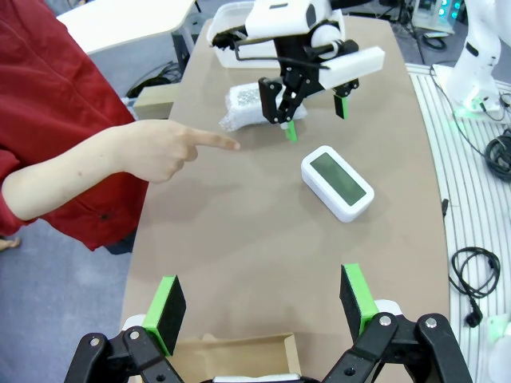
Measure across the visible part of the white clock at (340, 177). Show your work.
Physical span ~ 7.9 cm
Endpoints: (319, 197), (352, 167)
Span in pixels = sqrt((352 - 319)**2 + (197 - 167)**2) = 45 px
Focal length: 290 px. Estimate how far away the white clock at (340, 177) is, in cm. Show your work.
Distance = focal length * physical span / span in pixels = 290 * 7.9 / 45 = 50.9 cm
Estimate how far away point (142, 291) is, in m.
0.49
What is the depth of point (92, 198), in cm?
55.2
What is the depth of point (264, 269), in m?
0.49
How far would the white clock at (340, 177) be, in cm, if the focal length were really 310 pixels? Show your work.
Distance = focal length * physical span / span in pixels = 310 * 7.9 / 45 = 54.4 cm
